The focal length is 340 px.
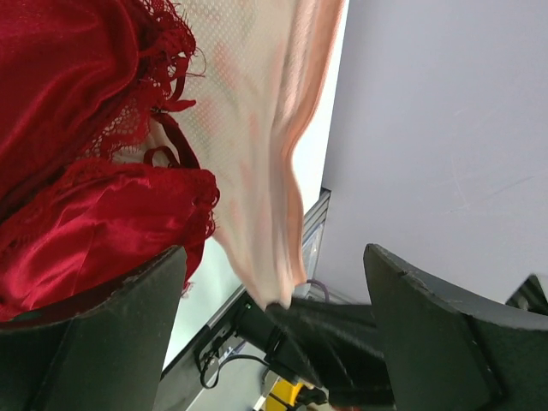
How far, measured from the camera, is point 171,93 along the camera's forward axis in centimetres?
20.2

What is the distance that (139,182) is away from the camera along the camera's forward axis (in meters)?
0.19

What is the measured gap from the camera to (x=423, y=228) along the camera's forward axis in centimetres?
62.6

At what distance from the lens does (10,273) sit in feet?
0.49

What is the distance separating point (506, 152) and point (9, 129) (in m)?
0.57

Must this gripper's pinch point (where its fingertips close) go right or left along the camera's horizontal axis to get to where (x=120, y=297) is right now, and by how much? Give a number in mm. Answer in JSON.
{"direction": "left", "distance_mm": 39}

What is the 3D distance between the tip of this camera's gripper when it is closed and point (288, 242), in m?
0.06

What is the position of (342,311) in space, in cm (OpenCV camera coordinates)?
(4.1, 7.1, 21.5)

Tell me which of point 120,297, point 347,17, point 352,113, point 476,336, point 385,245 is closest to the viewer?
point 476,336

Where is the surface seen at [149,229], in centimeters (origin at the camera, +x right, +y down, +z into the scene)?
(-9.2, 2.0, 23.5)

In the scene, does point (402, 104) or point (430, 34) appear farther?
point (402, 104)

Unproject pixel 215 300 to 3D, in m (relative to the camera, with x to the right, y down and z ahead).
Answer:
(-0.084, 0.129, 0.435)

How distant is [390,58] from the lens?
19.89 inches

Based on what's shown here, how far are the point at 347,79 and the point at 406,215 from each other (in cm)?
27.5

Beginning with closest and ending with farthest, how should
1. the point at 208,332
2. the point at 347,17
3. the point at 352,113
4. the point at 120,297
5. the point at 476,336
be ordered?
the point at 476,336 < the point at 120,297 < the point at 208,332 < the point at 347,17 < the point at 352,113

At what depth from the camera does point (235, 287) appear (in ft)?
1.55

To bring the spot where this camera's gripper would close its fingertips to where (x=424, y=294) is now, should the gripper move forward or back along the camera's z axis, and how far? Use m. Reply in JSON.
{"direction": "back", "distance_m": 0.063}

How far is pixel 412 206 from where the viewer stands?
618 millimetres

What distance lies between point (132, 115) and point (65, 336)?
14.6cm

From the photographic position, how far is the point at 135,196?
0.21 metres

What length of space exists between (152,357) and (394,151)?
0.55m

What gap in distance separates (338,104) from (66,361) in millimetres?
580

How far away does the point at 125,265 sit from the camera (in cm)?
23.2

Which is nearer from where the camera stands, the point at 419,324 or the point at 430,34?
the point at 419,324

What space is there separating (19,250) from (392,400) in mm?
225

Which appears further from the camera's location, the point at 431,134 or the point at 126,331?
the point at 431,134

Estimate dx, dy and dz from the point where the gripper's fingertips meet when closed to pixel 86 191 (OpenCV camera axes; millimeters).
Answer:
(-95, -23, 16)
